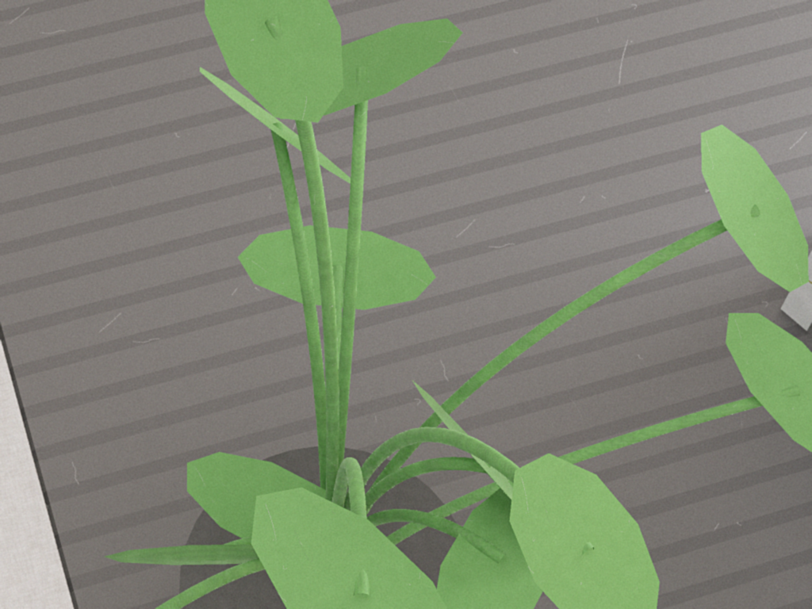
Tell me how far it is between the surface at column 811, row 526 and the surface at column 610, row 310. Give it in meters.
0.128 m
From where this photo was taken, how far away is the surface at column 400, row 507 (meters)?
0.772 m
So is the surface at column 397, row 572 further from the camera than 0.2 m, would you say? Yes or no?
Yes
